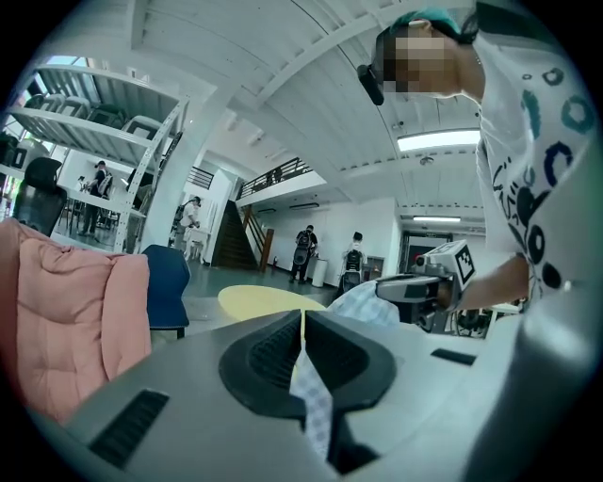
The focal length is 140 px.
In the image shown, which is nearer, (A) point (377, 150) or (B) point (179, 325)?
(B) point (179, 325)

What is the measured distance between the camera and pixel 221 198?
3200 millimetres

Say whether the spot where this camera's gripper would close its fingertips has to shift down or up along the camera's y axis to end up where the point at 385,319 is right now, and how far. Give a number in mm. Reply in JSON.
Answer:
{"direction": "down", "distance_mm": 45}

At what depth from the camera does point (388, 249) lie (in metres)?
2.948

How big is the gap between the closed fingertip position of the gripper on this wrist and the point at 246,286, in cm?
87.4

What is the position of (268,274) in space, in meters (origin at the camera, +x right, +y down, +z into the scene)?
(-0.881, 0.930, 3.736)

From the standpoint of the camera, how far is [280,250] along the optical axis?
530.6 centimetres

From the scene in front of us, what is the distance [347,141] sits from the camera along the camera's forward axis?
1957 millimetres

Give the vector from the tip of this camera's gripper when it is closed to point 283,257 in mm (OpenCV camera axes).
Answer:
(-650, 585, 5034)

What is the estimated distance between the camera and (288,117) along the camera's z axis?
5.557 feet

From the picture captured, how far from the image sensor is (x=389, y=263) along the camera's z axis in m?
2.988

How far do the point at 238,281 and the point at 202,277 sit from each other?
0.665m

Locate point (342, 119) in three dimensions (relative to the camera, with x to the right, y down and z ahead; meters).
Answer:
(0.568, -1.653, 1.561)

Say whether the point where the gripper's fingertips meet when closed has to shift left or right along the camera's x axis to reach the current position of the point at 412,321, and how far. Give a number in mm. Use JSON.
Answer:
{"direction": "right", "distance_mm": 198}

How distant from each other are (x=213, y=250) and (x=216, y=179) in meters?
3.482

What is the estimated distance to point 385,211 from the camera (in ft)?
10.329

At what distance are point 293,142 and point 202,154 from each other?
632.5 centimetres

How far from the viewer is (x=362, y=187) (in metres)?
3.129

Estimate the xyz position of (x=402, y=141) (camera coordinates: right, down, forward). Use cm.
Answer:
(116.8, -113.0, 123.6)

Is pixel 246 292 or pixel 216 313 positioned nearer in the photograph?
pixel 246 292

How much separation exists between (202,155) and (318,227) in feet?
21.328

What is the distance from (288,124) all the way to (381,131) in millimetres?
1346

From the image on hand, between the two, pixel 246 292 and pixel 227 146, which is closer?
pixel 246 292

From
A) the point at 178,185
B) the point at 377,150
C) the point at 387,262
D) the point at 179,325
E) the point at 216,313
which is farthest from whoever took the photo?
the point at 387,262

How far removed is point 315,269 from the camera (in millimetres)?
3663

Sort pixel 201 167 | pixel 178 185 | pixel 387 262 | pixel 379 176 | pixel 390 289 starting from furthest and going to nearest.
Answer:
pixel 201 167, pixel 387 262, pixel 379 176, pixel 178 185, pixel 390 289

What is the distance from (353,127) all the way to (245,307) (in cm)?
240.7
